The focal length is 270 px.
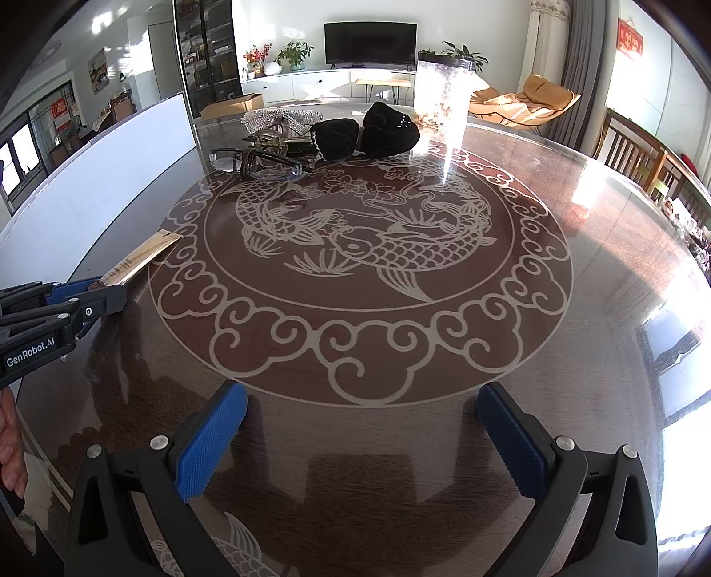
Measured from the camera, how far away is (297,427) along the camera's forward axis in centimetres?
10.6

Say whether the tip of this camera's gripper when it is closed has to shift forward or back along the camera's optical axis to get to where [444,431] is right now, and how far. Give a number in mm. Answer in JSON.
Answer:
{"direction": "back", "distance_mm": 25}

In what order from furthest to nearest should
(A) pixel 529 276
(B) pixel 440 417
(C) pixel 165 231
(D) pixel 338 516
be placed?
(C) pixel 165 231 → (A) pixel 529 276 → (B) pixel 440 417 → (D) pixel 338 516

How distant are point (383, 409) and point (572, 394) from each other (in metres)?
0.104

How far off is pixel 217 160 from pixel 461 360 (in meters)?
0.318

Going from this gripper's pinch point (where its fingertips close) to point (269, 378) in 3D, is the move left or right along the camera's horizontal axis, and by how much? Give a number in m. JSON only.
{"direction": "left", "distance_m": 0.043}

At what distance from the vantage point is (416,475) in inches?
3.69

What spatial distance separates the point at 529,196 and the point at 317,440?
278 mm

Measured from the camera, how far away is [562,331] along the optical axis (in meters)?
0.131

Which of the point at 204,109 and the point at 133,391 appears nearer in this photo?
the point at 133,391

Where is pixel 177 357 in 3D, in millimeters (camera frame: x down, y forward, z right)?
(29, 123, -99)

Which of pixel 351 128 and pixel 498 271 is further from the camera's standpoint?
pixel 351 128

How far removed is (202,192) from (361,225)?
0.174 metres

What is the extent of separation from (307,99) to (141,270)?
2955 mm

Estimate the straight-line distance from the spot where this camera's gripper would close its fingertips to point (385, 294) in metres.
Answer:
0.048

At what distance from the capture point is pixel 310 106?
0.421 metres

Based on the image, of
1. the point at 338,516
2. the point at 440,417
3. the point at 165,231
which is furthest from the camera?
the point at 165,231

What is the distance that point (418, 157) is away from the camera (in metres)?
0.257

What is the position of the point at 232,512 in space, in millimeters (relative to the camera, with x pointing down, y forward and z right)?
(87, 81, -54)

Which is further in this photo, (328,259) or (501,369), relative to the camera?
(328,259)

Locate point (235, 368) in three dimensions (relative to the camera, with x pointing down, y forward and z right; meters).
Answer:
(0.031, 0.121, -0.061)

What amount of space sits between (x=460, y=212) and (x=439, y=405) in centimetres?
15.0

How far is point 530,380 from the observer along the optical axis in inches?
4.55

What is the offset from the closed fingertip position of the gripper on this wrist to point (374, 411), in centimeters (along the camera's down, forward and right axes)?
(0.9, -1.9, 0.5)

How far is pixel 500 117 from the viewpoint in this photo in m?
1.249

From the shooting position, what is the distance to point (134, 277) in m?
0.159

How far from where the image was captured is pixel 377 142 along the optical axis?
0.758 ft
